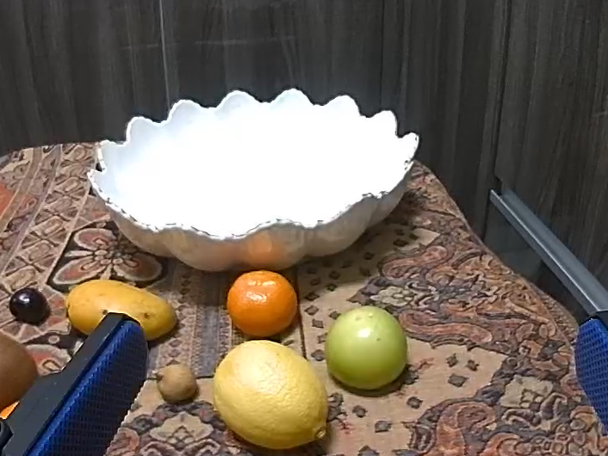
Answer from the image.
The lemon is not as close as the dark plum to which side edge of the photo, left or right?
Left.
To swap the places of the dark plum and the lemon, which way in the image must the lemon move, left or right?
Left.
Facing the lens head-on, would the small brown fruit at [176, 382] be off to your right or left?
Right.
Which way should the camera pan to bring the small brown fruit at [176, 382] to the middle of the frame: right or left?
Left.
